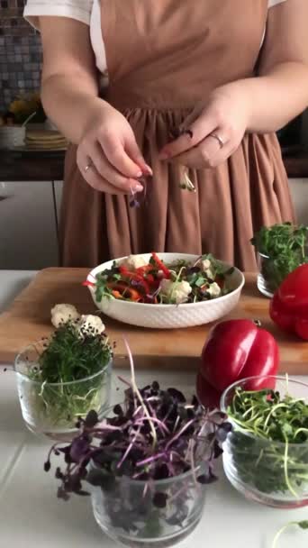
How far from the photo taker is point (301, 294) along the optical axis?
27.4 inches

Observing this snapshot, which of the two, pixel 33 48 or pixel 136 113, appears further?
pixel 33 48

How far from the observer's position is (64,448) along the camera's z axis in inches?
16.9

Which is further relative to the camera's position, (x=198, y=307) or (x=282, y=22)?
(x=282, y=22)

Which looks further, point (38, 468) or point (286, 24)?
point (286, 24)

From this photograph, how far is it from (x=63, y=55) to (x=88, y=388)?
58 centimetres

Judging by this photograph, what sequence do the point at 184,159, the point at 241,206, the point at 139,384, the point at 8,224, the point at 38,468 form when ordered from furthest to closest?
the point at 8,224, the point at 241,206, the point at 184,159, the point at 139,384, the point at 38,468

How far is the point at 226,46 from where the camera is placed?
0.90 metres

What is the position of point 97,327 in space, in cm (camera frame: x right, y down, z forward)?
(-6, 6, 67)

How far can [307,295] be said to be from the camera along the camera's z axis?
0.69m

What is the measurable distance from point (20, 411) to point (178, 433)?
0.24 metres

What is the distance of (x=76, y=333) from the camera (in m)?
0.59

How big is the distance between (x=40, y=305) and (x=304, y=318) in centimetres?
36

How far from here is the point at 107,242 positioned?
39.0 inches

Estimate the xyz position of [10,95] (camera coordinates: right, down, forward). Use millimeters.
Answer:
(-490, -607, 2045)

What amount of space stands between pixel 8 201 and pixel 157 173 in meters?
0.81

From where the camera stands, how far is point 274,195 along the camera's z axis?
0.99 metres

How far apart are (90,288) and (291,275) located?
25 cm

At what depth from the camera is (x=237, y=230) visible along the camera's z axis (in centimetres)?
96

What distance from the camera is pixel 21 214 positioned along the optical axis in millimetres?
1633

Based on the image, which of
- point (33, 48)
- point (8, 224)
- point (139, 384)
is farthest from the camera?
point (33, 48)

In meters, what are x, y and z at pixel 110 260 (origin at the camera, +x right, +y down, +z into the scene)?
(-0.07, -0.02, 0.92)

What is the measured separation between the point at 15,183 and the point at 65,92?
2.55 ft
